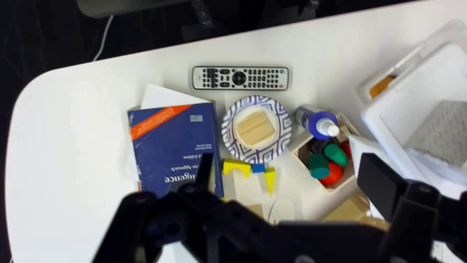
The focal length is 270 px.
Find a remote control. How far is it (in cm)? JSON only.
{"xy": [241, 78], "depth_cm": 58.8}
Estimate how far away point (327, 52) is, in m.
0.58
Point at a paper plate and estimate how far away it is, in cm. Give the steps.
Position in the image: (285, 128)
Endpoints: (223, 141), (289, 117)
Apparent size = √((289 - 223)² + (141 - 117)²) = 70 px
Physical size ≈ 15.4 cm
Depth = focal length · physical size / apparent size = 270 · 15.4 / 70 = 59.4 cm
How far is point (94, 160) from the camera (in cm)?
62.1
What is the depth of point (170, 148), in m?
0.58
